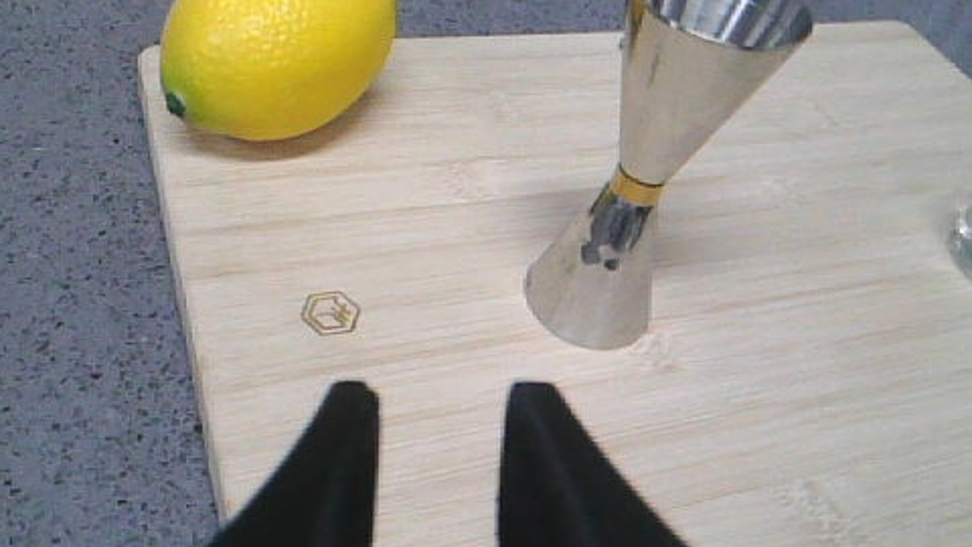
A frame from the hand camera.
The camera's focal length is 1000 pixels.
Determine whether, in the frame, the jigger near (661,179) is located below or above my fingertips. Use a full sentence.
The jigger near (661,179) appears above the fingertips in the frame.
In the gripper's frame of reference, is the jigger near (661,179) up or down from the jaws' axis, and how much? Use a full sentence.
The TCP, moving up or down in the gripper's frame to center on the jigger near (661,179), needs to go 2.8 centimetres down.
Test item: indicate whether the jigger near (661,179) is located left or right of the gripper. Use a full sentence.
In this image, the jigger near (661,179) sits on the gripper's right.
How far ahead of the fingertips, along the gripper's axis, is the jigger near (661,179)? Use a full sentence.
Along where the gripper points, the separation between its tips and the jigger near (661,179) is 16.0 centimetres.
